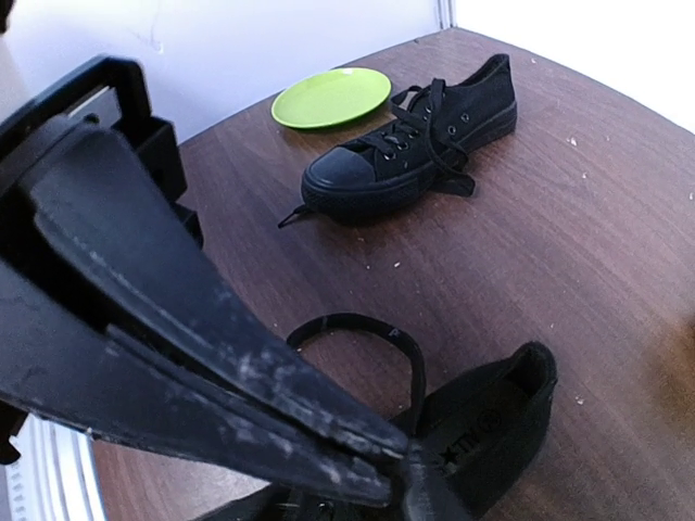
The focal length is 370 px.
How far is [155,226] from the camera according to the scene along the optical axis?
5.0cm

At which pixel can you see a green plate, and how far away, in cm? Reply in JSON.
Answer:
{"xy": [331, 96], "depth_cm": 44.2}

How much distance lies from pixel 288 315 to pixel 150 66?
43.2 cm

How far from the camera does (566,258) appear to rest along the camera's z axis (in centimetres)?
24.5

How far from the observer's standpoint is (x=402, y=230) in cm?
29.1

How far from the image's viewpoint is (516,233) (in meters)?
0.268

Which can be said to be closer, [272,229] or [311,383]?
[311,383]

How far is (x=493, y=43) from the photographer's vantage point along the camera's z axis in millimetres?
501

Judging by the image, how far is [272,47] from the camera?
50.1 cm

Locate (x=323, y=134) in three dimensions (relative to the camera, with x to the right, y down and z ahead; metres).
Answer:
(-0.034, -0.141, 0.402)

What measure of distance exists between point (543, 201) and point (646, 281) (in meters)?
0.111

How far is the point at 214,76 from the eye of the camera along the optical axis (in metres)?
0.485

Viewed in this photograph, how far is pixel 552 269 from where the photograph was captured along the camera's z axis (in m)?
0.242

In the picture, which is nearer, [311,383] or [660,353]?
[311,383]

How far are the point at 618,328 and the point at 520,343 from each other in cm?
7.5

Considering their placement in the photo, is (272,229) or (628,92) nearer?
(272,229)

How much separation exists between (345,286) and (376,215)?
0.235 feet

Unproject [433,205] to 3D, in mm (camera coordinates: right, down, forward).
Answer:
(68, -44, 302)
